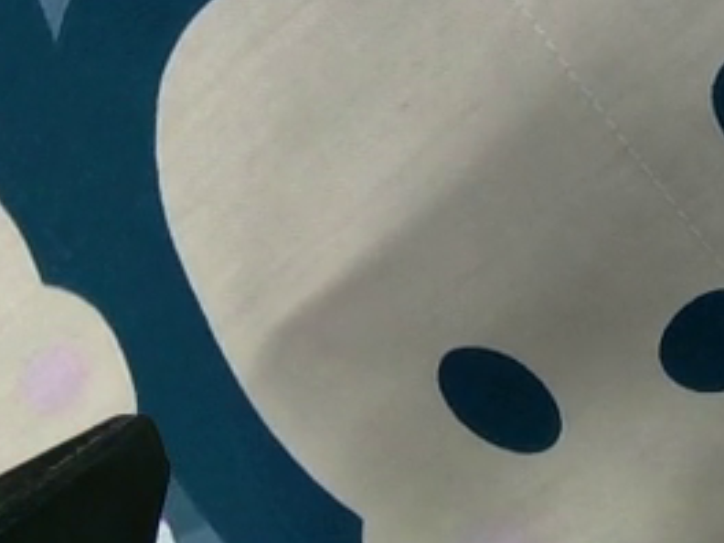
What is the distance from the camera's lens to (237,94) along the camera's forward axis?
165mm

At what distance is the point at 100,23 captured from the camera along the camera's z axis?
172 mm

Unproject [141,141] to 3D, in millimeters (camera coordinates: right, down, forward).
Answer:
(-34, -20, 173)

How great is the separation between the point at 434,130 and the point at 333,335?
1.41 inches

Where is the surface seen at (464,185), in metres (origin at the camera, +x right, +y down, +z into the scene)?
(0.015, -0.012, 0.154)

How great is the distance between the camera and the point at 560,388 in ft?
0.505

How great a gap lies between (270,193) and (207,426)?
4.1cm

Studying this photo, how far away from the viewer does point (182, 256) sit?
0.175 m

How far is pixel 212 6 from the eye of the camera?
0.164m

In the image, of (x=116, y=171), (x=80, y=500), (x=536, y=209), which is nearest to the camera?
(x=80, y=500)

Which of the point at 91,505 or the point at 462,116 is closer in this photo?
the point at 91,505

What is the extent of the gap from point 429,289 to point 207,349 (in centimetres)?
4.0

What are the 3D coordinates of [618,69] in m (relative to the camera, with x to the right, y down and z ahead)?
(0.034, -0.027, 0.142)

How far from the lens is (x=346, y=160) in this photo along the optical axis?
0.160 metres

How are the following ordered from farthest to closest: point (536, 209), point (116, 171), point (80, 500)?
point (116, 171)
point (536, 209)
point (80, 500)

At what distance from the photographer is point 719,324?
14.3 centimetres

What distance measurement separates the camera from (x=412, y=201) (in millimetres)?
157

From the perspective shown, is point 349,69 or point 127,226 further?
point 127,226

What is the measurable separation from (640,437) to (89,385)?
93 mm

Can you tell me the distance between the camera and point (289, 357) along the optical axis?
17.1 centimetres

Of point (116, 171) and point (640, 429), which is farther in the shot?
point (116, 171)

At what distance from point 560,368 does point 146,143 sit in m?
0.073

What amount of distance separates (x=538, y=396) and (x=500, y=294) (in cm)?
1.6
